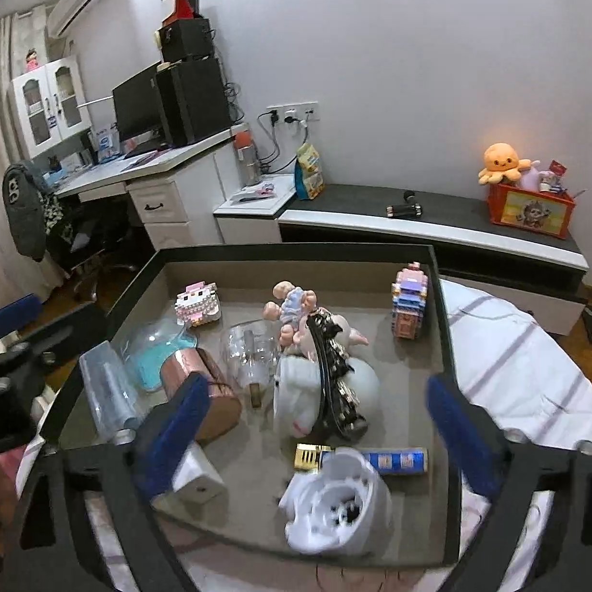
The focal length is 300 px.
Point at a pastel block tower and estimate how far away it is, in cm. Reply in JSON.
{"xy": [410, 303], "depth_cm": 20.6}
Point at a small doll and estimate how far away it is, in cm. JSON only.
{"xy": [292, 310], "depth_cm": 22.5}
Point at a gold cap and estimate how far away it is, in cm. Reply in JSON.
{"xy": [308, 457], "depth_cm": 15.5}
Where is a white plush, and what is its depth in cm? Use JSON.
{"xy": [296, 402], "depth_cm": 15.8}
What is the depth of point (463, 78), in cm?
77.7
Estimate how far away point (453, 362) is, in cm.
15.4
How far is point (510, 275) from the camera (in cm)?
86.8
